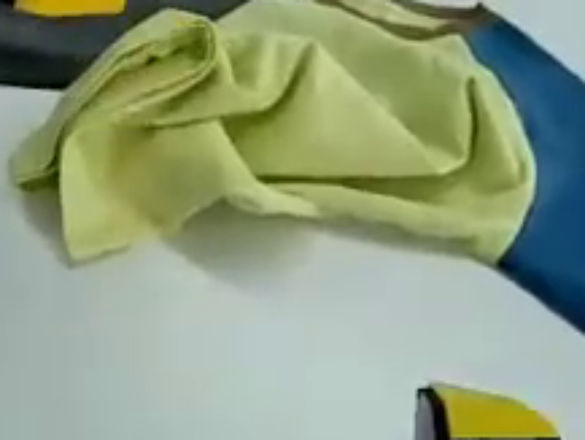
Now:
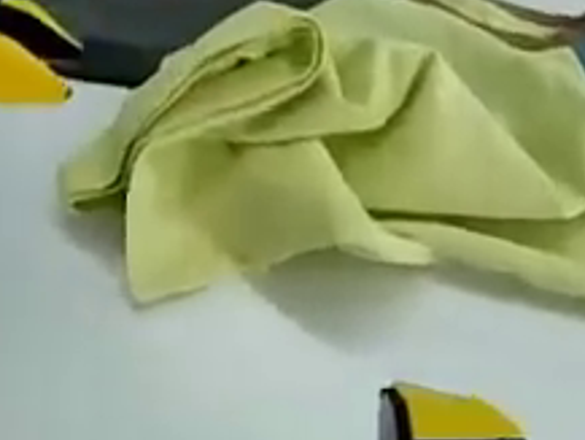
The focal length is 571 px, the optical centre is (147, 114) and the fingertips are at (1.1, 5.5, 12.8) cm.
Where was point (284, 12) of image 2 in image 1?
[185, 16]
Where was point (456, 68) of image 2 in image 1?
[336, 56]
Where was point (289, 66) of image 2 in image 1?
[190, 60]
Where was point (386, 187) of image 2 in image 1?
[275, 156]
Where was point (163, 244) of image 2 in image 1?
[92, 213]
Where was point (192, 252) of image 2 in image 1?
[117, 217]
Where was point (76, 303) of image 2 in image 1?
[22, 265]
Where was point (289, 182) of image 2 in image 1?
[192, 155]
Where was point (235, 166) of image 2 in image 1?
[149, 145]
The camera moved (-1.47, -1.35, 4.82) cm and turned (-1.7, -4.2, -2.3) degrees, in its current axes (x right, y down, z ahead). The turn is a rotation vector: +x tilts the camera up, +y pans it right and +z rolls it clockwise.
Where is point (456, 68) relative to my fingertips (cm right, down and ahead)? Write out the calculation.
Same point in image 1: (336, 56)
Lens distortion: too large to triangulate
Depth ~ 24.6 cm
Right of the camera ~ 14.9 cm
Down from the camera ~ -2.2 cm
Offset = (right, down, depth) - fingertips = (14.9, -2.2, 24.6) - (1.1, 5.5, 12.8) = (13.8, -7.7, 11.8) cm
If I closed now, would that point be between the fingertips? no
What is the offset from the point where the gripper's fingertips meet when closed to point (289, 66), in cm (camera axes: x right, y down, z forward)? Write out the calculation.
Same point in image 1: (190, 60)
Lens distortion: too large to triangulate
Depth ~ 22.2 cm
Right of the camera ~ 5.7 cm
Down from the camera ~ -1.9 cm
Offset = (right, down, depth) - fingertips = (5.7, -1.9, 22.2) - (1.1, 5.5, 12.8) = (4.6, -7.4, 9.4) cm
If I closed now, would that point be between the fingertips? no
